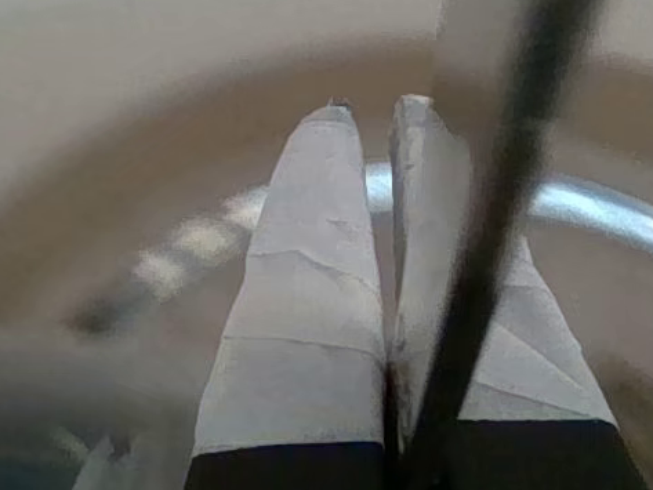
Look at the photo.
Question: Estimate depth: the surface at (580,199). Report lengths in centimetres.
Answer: That's 23.2 centimeters.

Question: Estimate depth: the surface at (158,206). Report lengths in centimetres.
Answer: The depth is 24.0 centimeters.

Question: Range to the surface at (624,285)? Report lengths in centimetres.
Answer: 22.4 centimeters, roughly.

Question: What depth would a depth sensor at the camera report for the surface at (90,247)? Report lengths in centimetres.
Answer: Estimated at 23.8 centimeters.

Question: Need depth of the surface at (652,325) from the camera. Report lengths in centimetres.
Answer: Approximately 22.0 centimeters.

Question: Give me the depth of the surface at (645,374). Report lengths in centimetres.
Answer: Somewhere near 21.6 centimeters.

